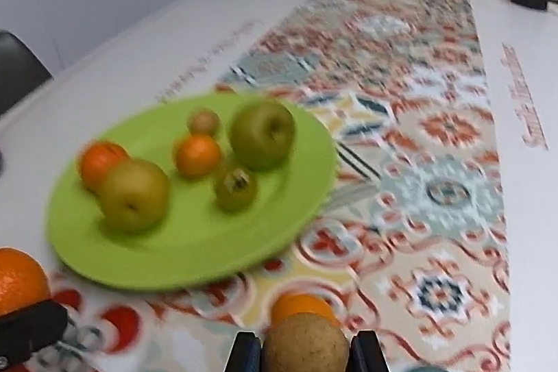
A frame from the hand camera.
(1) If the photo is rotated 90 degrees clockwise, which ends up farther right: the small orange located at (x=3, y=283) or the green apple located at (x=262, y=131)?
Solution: the green apple
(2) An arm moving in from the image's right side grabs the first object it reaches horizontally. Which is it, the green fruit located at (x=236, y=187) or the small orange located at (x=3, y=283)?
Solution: the green fruit
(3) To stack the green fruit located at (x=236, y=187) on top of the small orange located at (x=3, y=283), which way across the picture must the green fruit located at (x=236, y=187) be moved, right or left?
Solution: left
